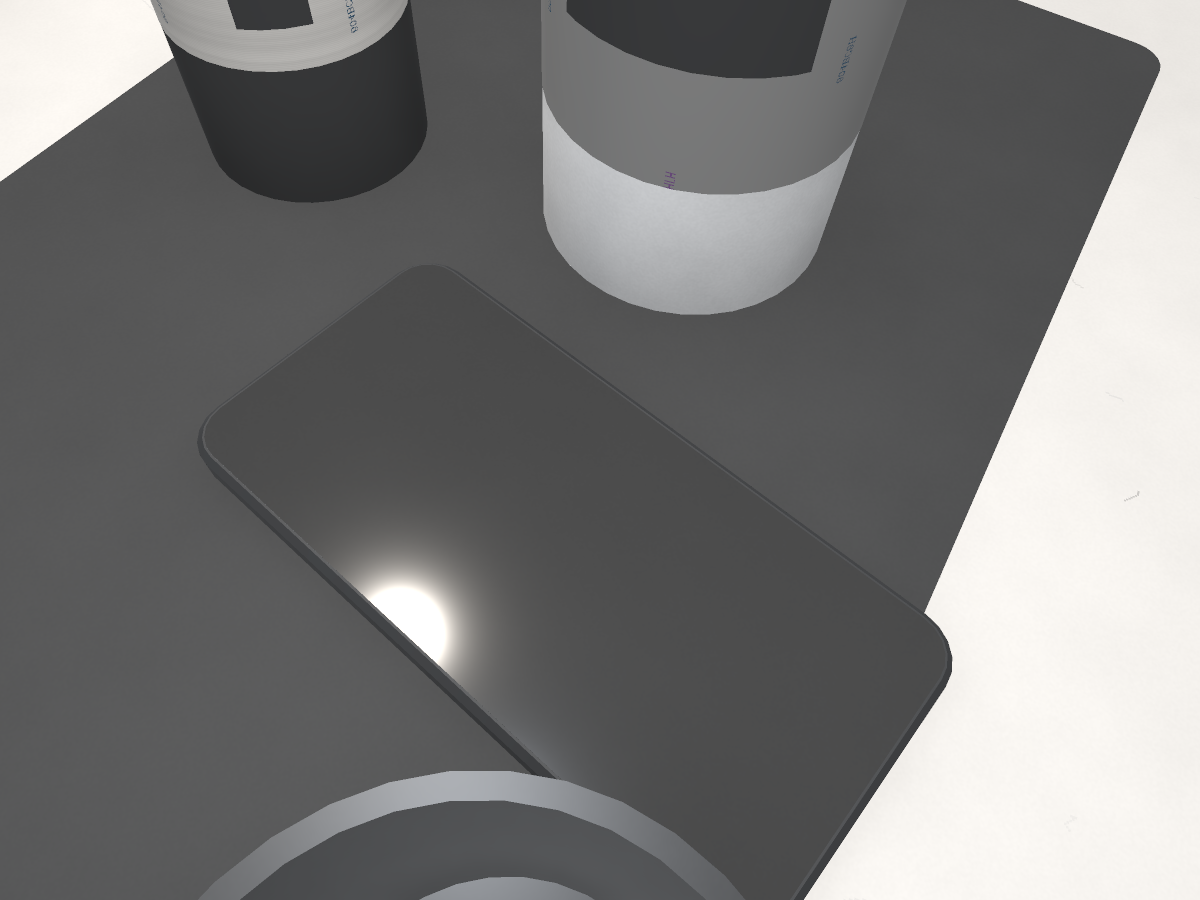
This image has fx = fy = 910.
**Tell me if the phone at pixel x=584, y=576 is farther away than the spot at pixel x=1107, y=72. Return JSON.**
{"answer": false}

**From where this photo was taken, how far away is the spot at pixel x=422, y=22, in centimeters? Return JSON.**
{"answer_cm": 28.3}

**Depth of the spot at pixel x=930, y=639 from the viewer, in centimeters? Return JSON.**
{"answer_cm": 17.8}

**closest to cam between the spot at pixel x=624, y=515 and the spot at pixel x=65, y=25? Return JSON.**
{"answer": "spot at pixel x=624, y=515"}

**Determine whether the spot at pixel x=416, y=790 is located at a distance greater than 5.6 cm from the camera. Return JSON.**
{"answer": true}

